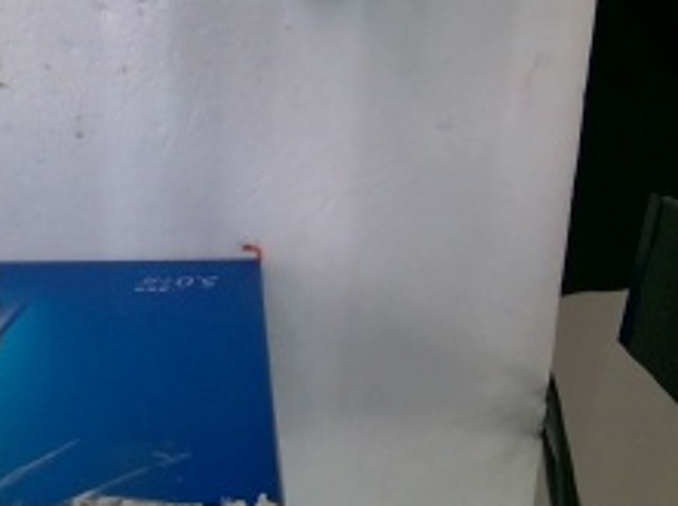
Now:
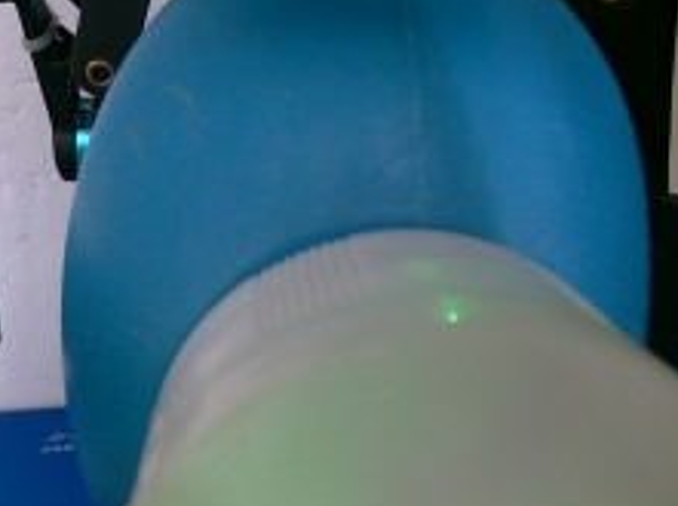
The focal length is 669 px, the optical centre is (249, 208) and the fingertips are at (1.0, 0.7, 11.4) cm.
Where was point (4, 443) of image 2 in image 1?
[93, 285]
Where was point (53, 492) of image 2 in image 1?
[147, 333]
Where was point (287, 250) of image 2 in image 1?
out of view
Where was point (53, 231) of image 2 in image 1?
[157, 64]
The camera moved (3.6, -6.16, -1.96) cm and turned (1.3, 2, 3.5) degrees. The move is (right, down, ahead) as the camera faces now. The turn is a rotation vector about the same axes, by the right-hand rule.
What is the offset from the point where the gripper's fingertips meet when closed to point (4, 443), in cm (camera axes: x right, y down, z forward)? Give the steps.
Match in image 1: (93, 285)
Lens distortion: small
Without the rotation = (93, 285) rotated by (-1.3, -2, -3.5) degrees = (73, 311)
Parallax in y = 311 − 443 = -132 px
Pixels from centre = 311 − 208 = 103 px
Depth = (focal length × move down − pixels from centre × move ahead) ÷ parallax = (669 × (-6.16) − 103 × (-1.96)) ÷ (-132) = (-4121.04 − (-201.88)) ÷ (-132) = -3919.16 ÷ (-132) = 29.7 cm
Right of the camera = (x − centre x) × depth ÷ focal length = (4 − 249) × 29.7 ÷ 669 = -10.9 cm
Down from the camera = (y − centre y) × depth ÷ focal length = (443 − 208) × 29.7 ÷ 669 = 10.4 cm
Offset = (right, down, depth) − fingertips = (-10.9, 10.4, 29.7) − (1.0, 0.7, 11.4) = (-11.9, 9.7, 18.3) cm
Would the fingertips close on that exact spot? no
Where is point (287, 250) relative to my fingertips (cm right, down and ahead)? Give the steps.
Match in image 1: out of view, so can't triangulate
Depth by eye ≈ 6.9 cm
Right of the camera = (x − centre x) × depth ÷ focal length = (287 − 249) × 6.9 ÷ 669 = 0.4 cm
Down from the camera = (y − centre y) × depth ÷ focal length = (250 − 208) × 6.9 ÷ 669 = 0.4 cm
Offset = (right, down, depth) − fingertips = (0.4, 0.4, 6.9) − (1.0, 0.7, 11.4) = (-0.6, -0.3, -4.5) cm
Would the fingertips close on that exact spot? maybe
